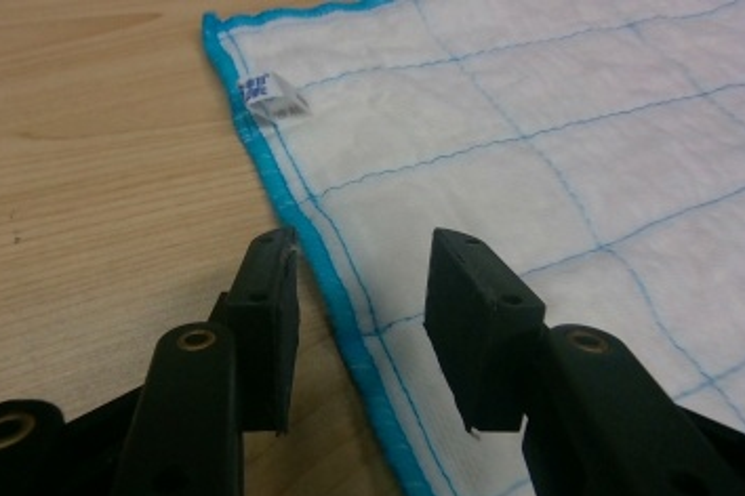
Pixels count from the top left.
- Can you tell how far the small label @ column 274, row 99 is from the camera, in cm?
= 16
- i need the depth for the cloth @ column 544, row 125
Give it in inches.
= 7
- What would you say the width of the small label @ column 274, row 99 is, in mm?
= 20
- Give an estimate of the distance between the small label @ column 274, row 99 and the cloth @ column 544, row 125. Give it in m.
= 0.10
